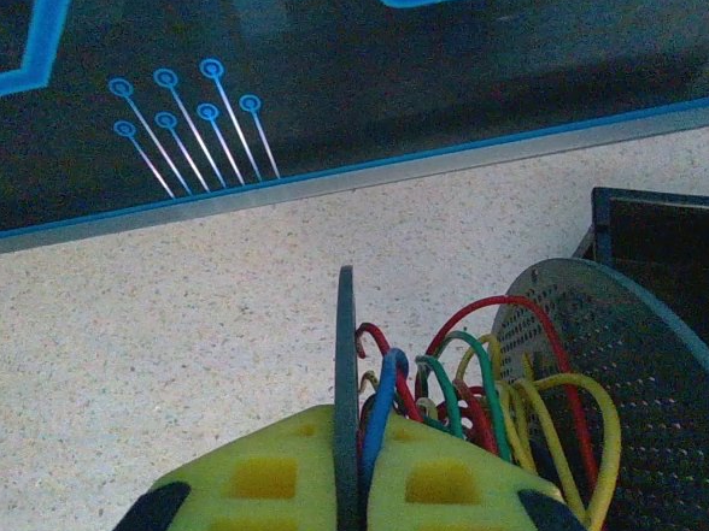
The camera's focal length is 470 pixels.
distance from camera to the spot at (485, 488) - 6.3 centimetres
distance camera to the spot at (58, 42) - 32.2 centimetres
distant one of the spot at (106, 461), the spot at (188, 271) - the spot at (188, 271)
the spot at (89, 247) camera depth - 44.8 centimetres
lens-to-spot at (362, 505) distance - 6.4 centimetres
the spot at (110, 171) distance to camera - 43.5 centimetres
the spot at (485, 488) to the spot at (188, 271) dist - 39.5 centimetres
